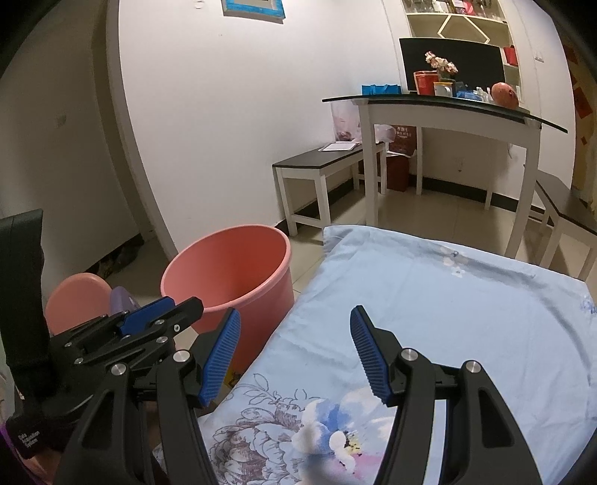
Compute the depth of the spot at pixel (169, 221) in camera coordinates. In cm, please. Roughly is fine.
Maybe 83 cm.
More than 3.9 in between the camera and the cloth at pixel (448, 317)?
Yep
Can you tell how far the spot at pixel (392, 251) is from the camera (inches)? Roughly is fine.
Estimated at 13 in.
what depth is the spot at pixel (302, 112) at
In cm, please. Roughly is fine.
It's 122 cm away.
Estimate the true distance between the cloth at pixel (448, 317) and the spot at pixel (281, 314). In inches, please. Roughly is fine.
It comes to 9 in.
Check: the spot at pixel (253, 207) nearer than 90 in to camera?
Yep
